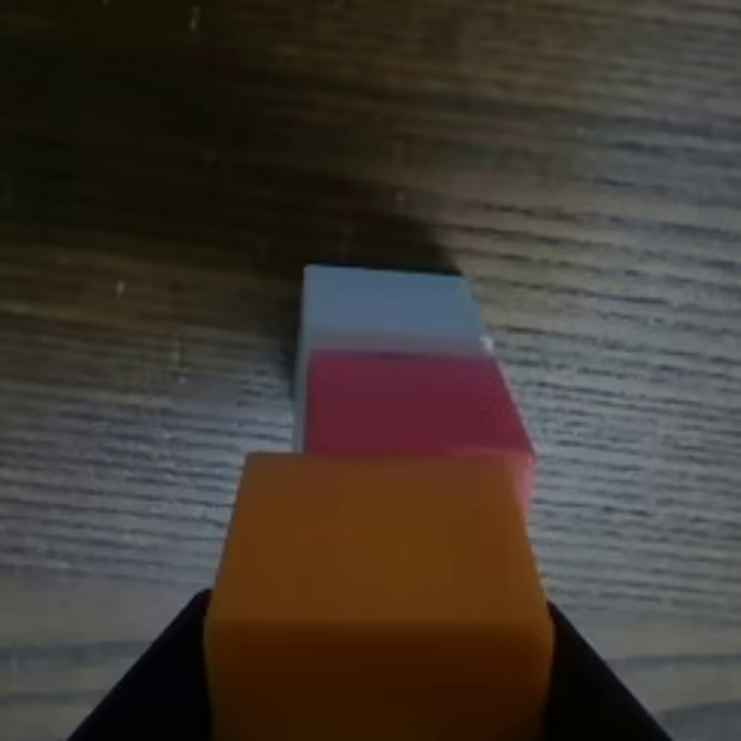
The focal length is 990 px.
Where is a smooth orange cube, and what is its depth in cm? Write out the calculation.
Location: (378, 621)
Opposite edges: (208, 645), (551, 645)
Size in pixels = 551 − 208 = 343 px
Real size ≈ 2.8 cm
Distance from the camera = focal length × real size ÷ size in pixels = 990 × 2.8 ÷ 343 = 8.1 cm
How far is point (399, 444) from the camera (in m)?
0.11
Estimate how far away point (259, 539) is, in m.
0.09
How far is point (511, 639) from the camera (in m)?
0.08
